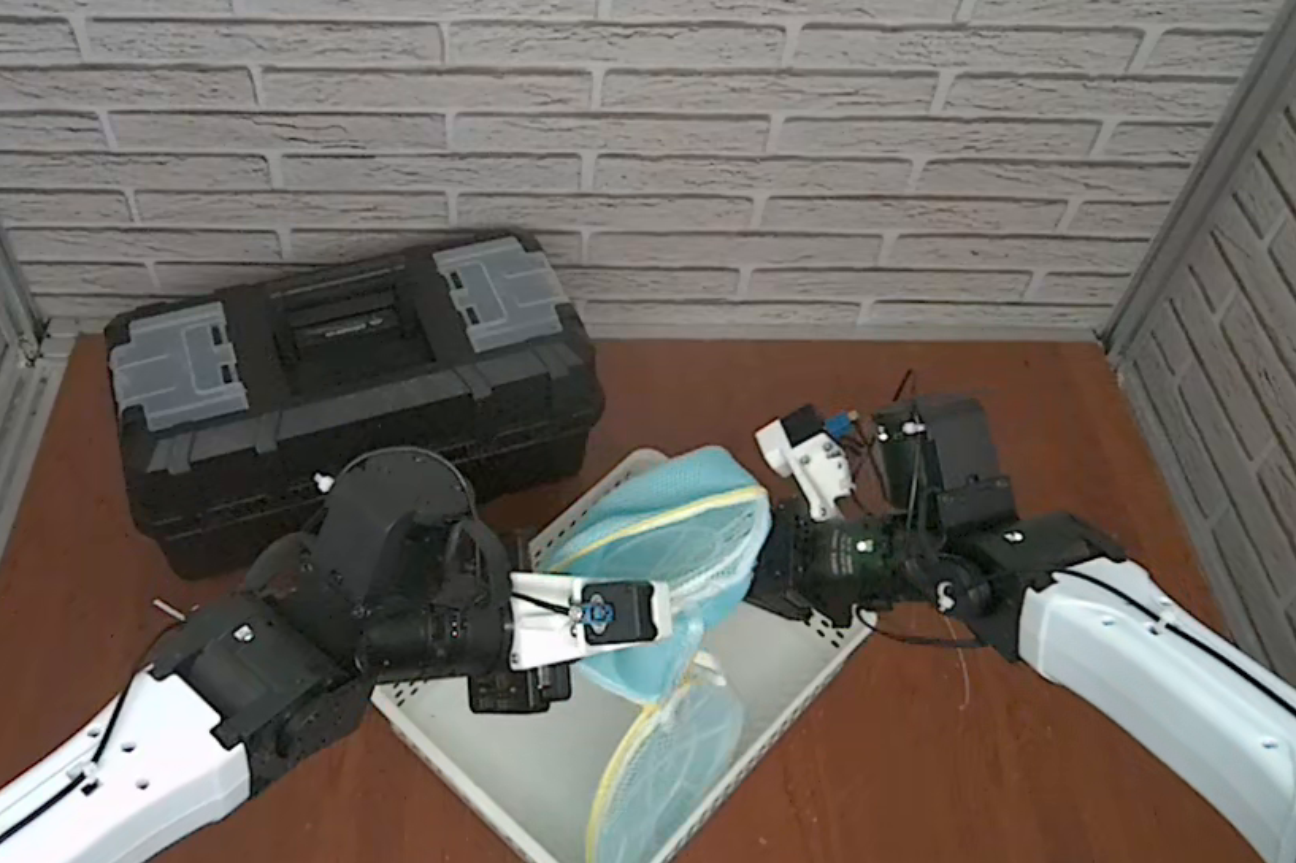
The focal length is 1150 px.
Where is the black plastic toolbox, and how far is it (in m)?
(232, 419), 0.930 m
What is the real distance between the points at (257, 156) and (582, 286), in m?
0.357
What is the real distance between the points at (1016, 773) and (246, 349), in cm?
72.3
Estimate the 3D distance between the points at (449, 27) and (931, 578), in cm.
63.3
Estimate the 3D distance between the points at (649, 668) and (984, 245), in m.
0.696
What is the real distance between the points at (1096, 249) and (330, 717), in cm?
99.6
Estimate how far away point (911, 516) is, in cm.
67.8
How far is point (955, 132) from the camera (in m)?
1.083
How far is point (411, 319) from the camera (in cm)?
99.5
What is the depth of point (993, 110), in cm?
106.0
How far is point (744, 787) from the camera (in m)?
0.912
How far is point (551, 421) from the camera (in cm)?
100.5
